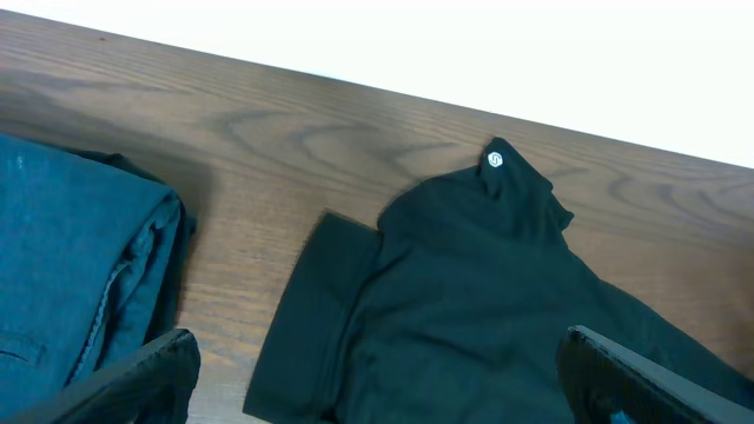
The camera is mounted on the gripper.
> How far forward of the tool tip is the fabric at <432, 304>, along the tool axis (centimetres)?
Around 26.2 centimeters to go.
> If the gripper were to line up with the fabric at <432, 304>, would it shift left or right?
Right, no doubt.
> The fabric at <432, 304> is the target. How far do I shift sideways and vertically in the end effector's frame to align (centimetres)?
It's 5.7 centimeters right and 20.4 centimeters down in the gripper's frame.
